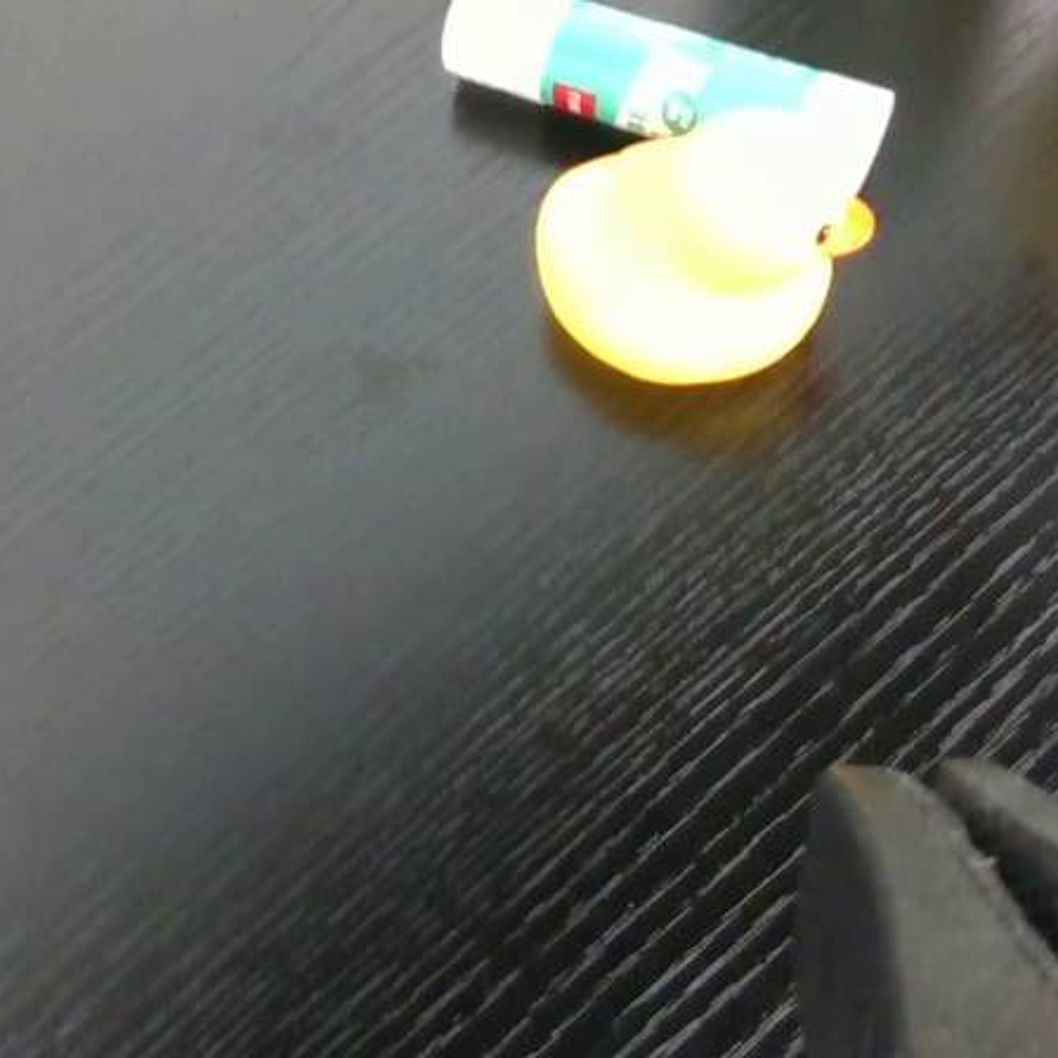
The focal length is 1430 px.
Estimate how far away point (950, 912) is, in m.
0.087
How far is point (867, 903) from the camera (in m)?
0.088
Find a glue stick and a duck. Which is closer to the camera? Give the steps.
Glue stick: at (541, 43), depth ~ 25.8 cm
Duck: at (688, 249), depth ~ 22.2 cm
Compare the depths: 22.2 < 25.8
Answer: duck
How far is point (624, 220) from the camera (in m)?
0.231
